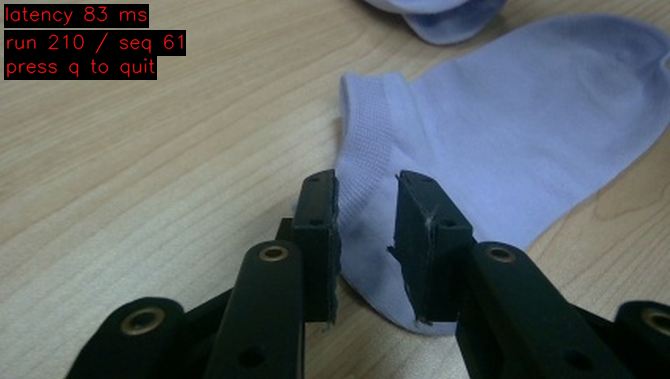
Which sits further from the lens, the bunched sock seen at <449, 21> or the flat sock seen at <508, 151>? bunched sock
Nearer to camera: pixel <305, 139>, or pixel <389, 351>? pixel <389, 351>
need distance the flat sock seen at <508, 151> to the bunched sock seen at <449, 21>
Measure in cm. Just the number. 7.7
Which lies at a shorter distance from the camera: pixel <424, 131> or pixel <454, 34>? pixel <424, 131>
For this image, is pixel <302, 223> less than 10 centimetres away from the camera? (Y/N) Y.
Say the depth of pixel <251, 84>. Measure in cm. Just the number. 14.5
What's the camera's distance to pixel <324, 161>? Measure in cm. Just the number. 13.1
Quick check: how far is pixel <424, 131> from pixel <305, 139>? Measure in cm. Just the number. 4.7
